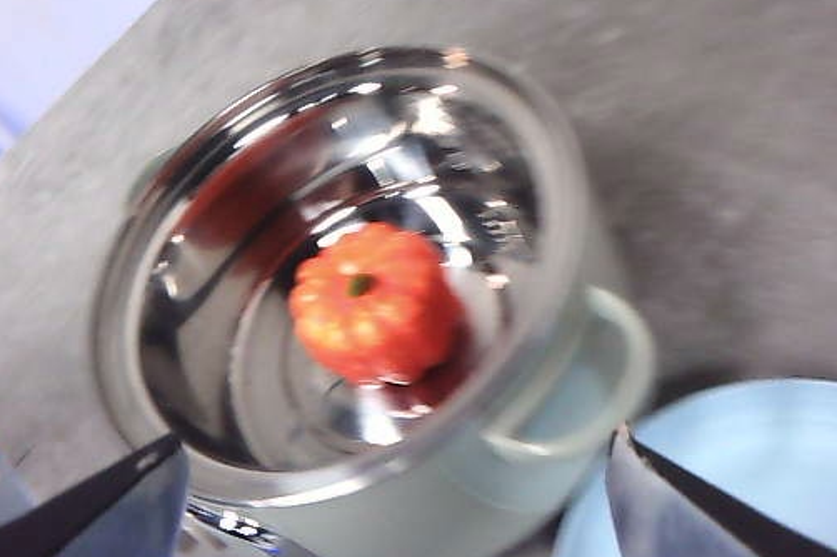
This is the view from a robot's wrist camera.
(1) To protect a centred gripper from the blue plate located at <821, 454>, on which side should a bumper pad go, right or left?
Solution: right
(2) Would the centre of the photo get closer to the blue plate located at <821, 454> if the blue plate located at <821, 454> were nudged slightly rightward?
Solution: no
